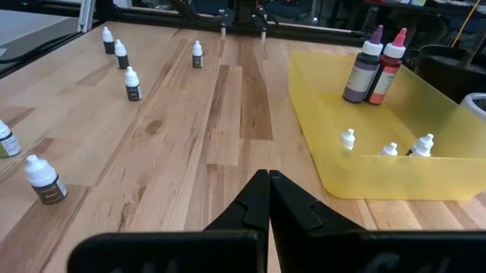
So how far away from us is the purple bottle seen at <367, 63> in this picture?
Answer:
38.3 centimeters.
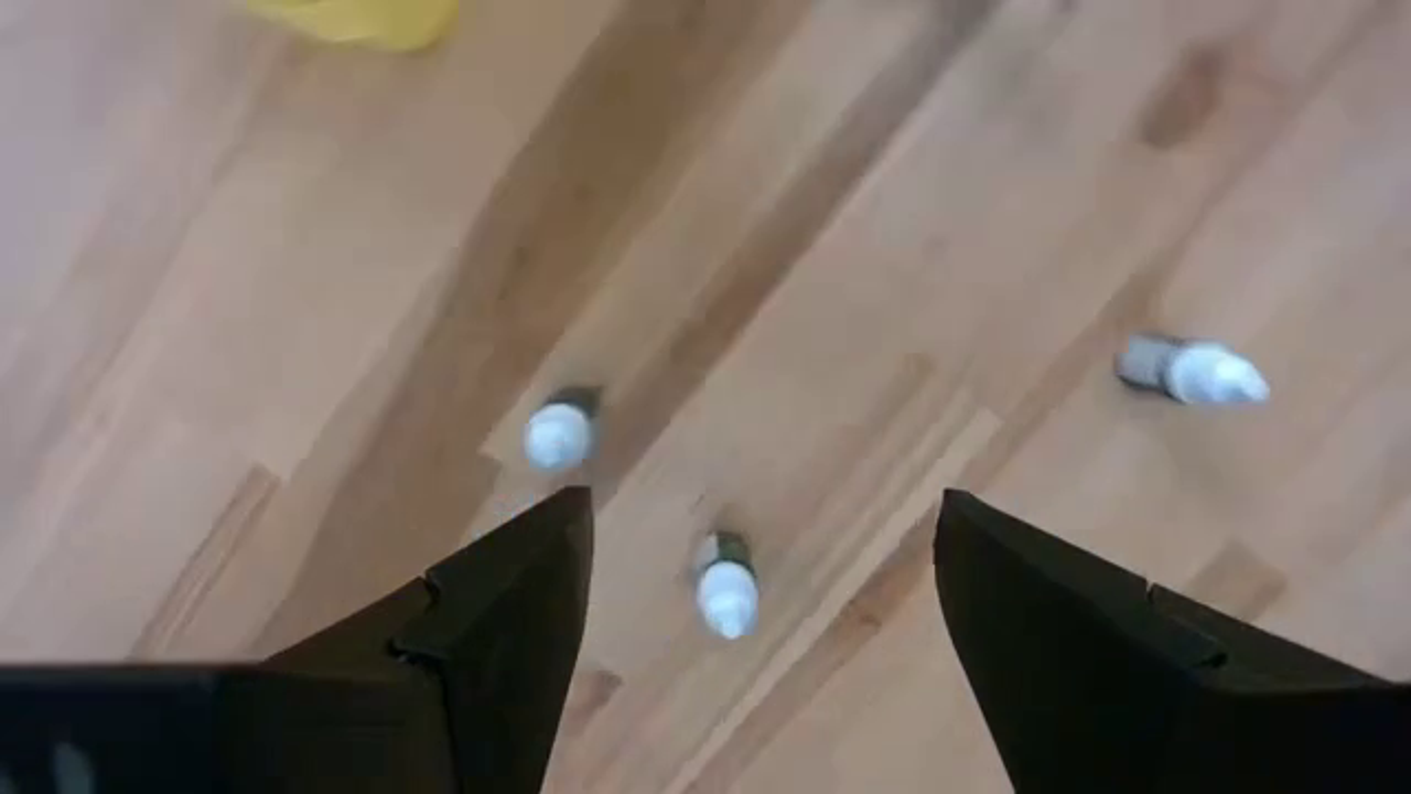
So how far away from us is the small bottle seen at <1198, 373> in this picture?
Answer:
20.1 centimeters.
